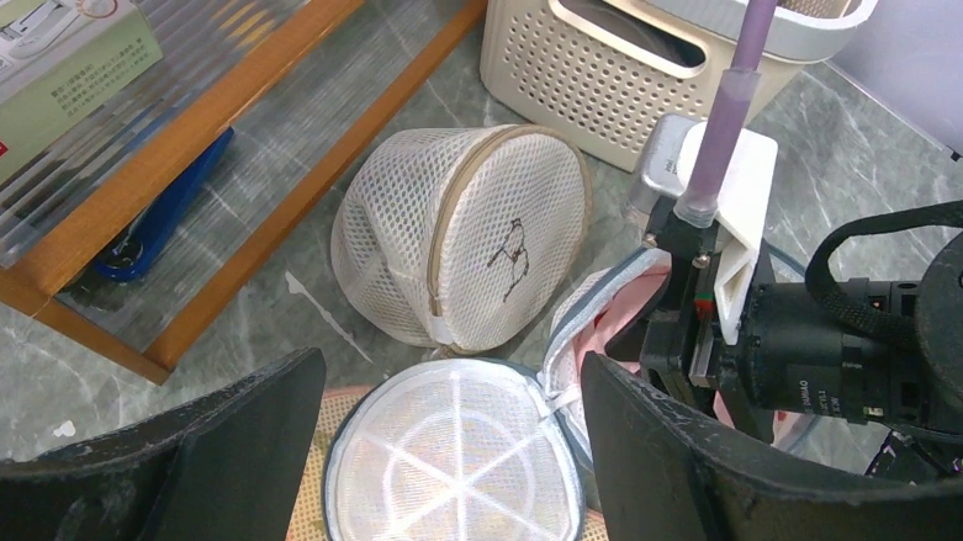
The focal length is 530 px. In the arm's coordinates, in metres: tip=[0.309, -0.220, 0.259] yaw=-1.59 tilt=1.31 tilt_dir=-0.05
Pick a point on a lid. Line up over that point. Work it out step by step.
Lid: at (454, 496)
Spot straight below the gripper: (427, 455)
Offset right in the image ≈ 0.016 m
Offset up in the image ≈ -0.023 m
Image right, in the arm's axes = (cos(yaw), sin(yaw)) = (cos(-1.59), sin(-1.59)) = (-0.019, -1.000)
Image up, in the arm's axes = (-sin(yaw), cos(yaw)) = (1.000, -0.019)
Move = offset right × image right + offset up × image up = 0.016 × (-0.019, -1.000) + (-0.023) × (1.000, -0.019) = (-0.023, -0.016) m
Target = tip + move = (0.309, -0.220) + (-0.023, -0.016) = (0.286, -0.236) m
Distance to move = √((-0.023)² + (-0.016)²) = 0.028 m
Lined up already (within 0.02 m)? 0.028 ≥ 0.02, so no
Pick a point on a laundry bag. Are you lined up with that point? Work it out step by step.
Laundry bag: at (465, 210)
Spot straight below the gripper: (427, 455)
Offset right in the image ≈ 0.013 m
Offset up in the image ≈ 0.122 m
Image right, in the arm's axes = (cos(yaw), sin(yaw)) = (cos(-1.59), sin(-1.59)) = (-0.019, -1.000)
Image up, in the arm's axes = (-sin(yaw), cos(yaw)) = (1.000, -0.019)
Move = offset right × image right + offset up × image up = 0.013 × (-0.019, -1.000) + 0.122 × (1.000, -0.019) = (0.122, -0.015) m
Target = tip + move = (0.309, -0.220) + (0.122, -0.015) = (0.431, -0.235) m
Distance to move = √(0.122² + (-0.015)²) = 0.123 m
Lined up (within 0.02 m)? 0.123 ≥ 0.02, so no
